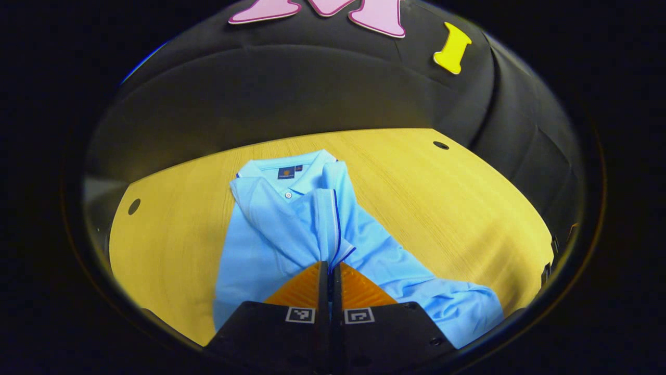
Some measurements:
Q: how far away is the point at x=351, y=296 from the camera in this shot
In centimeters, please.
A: I'd say 8.3 centimeters.
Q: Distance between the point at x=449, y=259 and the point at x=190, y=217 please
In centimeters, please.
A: 35.1 centimeters or so.
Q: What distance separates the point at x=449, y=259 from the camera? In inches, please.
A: Roughly 5.7 inches from the viewpoint.
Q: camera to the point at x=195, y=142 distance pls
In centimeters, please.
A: Approximately 25.8 centimeters.
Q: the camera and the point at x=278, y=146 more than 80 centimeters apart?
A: no
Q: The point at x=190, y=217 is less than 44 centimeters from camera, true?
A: yes
